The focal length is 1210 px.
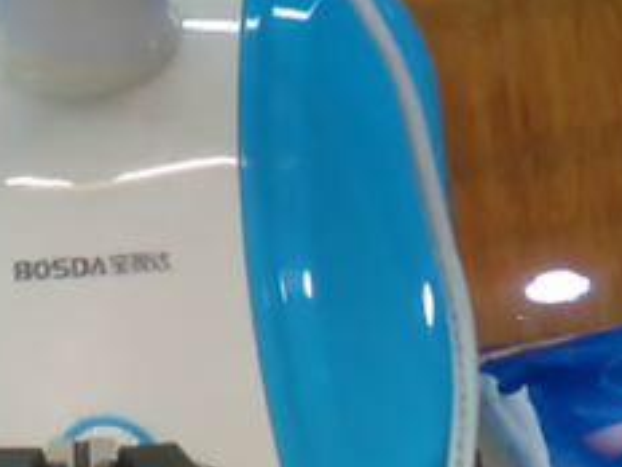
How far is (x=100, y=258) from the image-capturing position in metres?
0.26

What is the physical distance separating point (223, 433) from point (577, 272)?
10.4 cm

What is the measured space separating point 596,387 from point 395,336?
0.04m

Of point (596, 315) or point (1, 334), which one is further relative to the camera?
point (596, 315)

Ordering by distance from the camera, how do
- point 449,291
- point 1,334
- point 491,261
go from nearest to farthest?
1. point 1,334
2. point 449,291
3. point 491,261

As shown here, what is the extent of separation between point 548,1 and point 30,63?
5.57 inches

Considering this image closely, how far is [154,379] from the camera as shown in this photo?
0.864ft

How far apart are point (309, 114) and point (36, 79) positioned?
63 mm

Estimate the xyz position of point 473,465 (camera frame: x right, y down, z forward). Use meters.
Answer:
(0.037, 0.054, 0.301)

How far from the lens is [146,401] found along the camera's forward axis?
10.35 inches

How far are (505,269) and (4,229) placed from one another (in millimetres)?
127

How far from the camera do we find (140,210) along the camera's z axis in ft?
0.87

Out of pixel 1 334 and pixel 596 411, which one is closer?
pixel 1 334

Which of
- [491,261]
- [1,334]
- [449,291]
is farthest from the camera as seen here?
[491,261]

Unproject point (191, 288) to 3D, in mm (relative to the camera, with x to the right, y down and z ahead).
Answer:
(-26, 12, 266)

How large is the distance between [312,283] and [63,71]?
73mm

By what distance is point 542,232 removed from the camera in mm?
318

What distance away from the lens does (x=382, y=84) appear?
0.29 m

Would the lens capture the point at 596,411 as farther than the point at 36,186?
Yes

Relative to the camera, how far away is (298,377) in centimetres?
27.1

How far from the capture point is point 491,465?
0.955 ft

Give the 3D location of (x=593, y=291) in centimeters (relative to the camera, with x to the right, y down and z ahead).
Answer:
(6.9, 1.4, 31.9)

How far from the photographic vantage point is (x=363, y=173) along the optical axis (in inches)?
11.06
